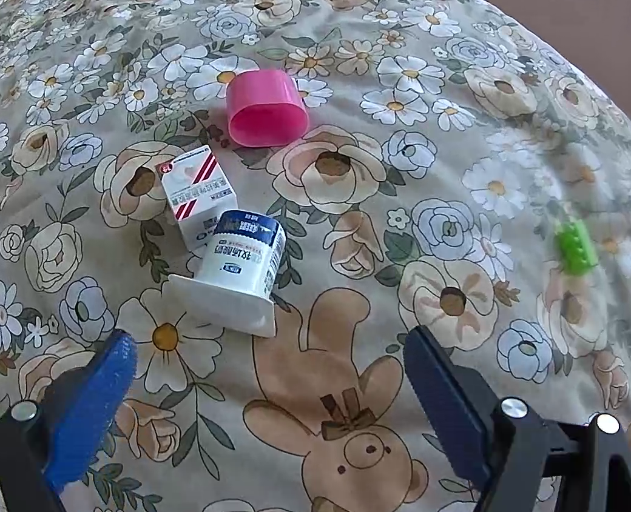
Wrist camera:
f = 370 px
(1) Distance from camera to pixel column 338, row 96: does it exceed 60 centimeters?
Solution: no
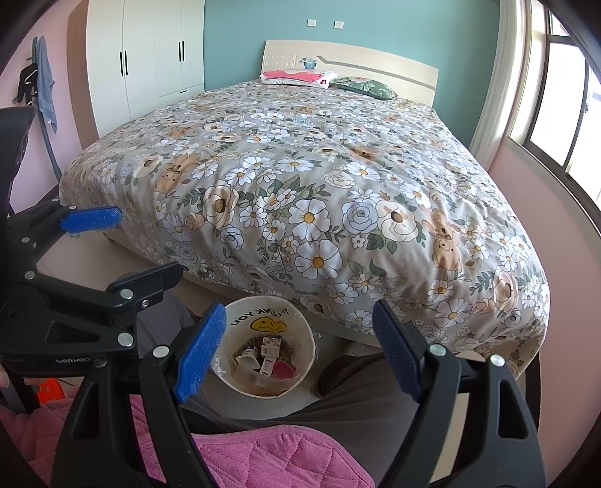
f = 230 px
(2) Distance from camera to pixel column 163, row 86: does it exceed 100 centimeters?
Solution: yes
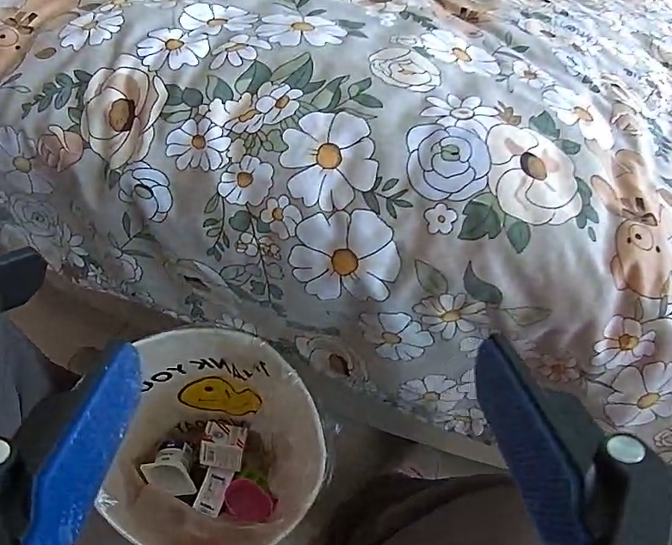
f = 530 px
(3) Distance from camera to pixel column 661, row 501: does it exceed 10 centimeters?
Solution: no
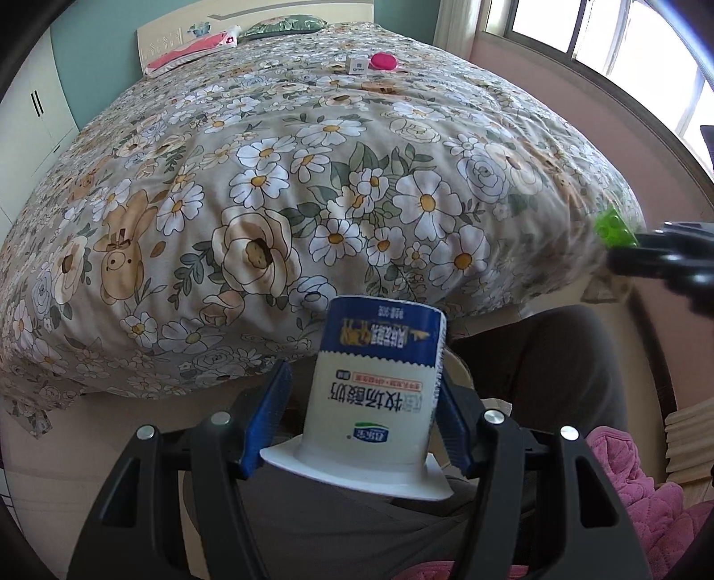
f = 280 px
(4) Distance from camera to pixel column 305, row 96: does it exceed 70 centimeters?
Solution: no
